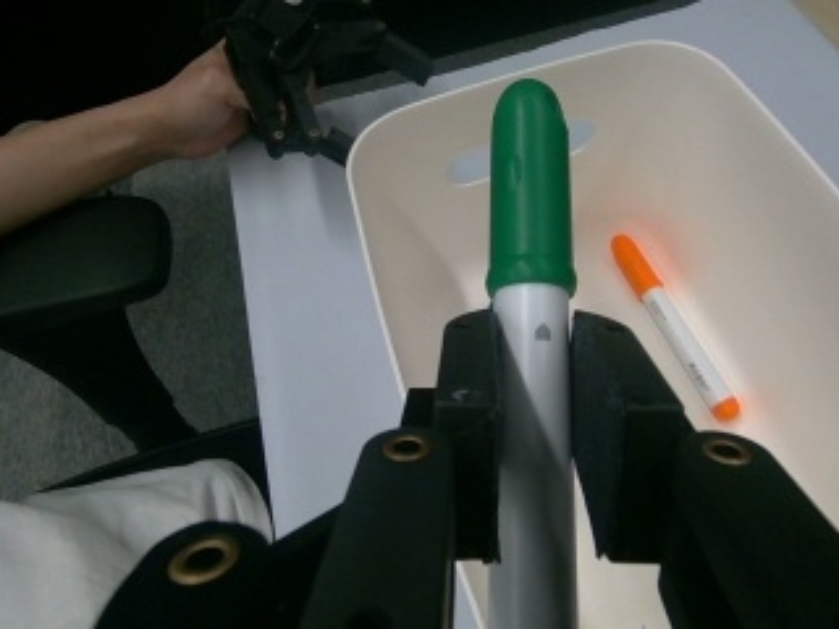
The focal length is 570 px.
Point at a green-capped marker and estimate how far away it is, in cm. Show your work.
Location: (528, 242)
Edges: (491, 187), (567, 185)
Size in pixels = sqrt((567 - 491)^2 + (187 - 185)^2) = 76 px
Actual size ≈ 1.6 cm
Depth = focal length * actual size / size in pixels = 570 * 1.6 / 76 = 12.0 cm
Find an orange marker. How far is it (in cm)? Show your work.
Location: (638, 268)
Edges: (616, 236), (732, 417)
Size in pixels = sqrt((732 - 616)^2 + (417 - 236)^2) = 215 px
Actual size ≈ 13.2 cm
Depth = focal length * actual size / size in pixels = 570 * 13.2 / 215 = 35.0 cm
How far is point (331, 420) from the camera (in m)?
0.344
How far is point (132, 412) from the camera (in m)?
0.540
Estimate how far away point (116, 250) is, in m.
0.379
